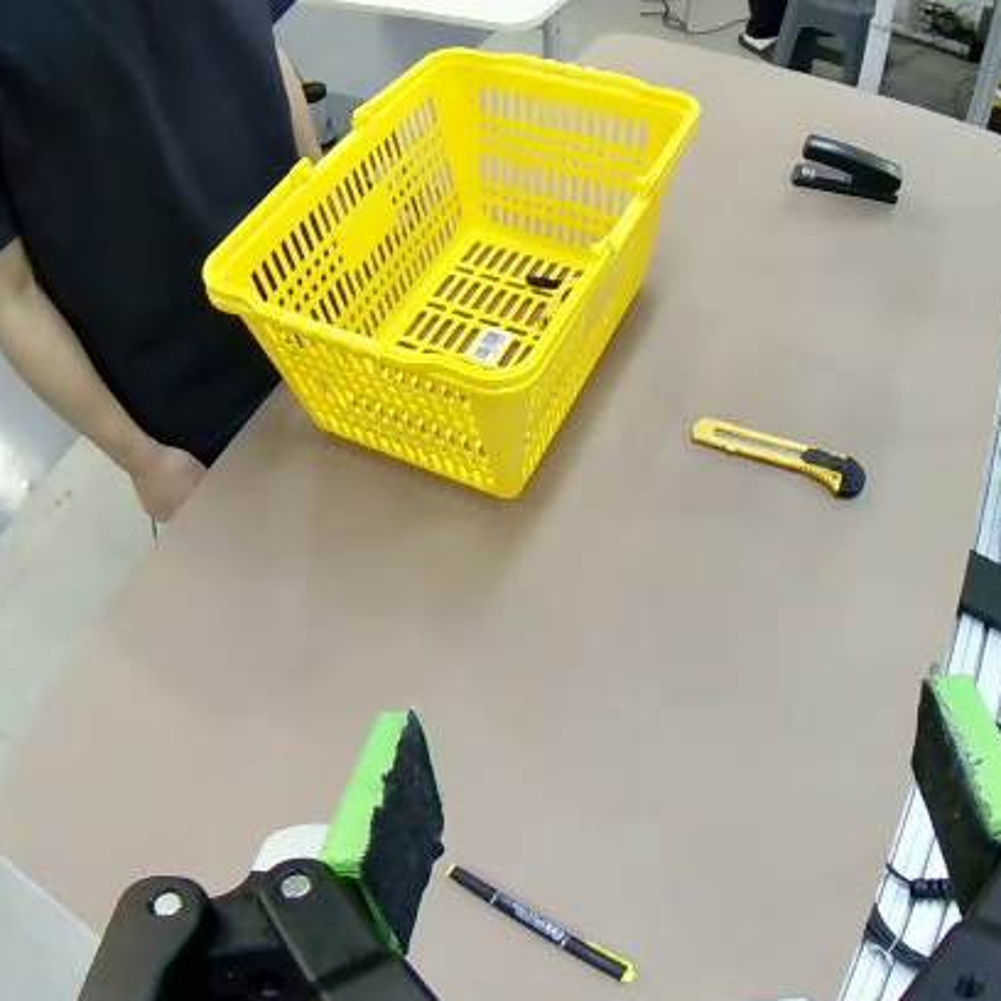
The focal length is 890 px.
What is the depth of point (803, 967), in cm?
47.6
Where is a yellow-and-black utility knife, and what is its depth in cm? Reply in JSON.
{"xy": [842, 474], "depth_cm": 69.2}
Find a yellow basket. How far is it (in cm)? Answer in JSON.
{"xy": [437, 278], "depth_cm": 81.7}
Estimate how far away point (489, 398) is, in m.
0.53
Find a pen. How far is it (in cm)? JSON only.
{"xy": [590, 953], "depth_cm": 47.6}
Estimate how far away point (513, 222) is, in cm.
84.3
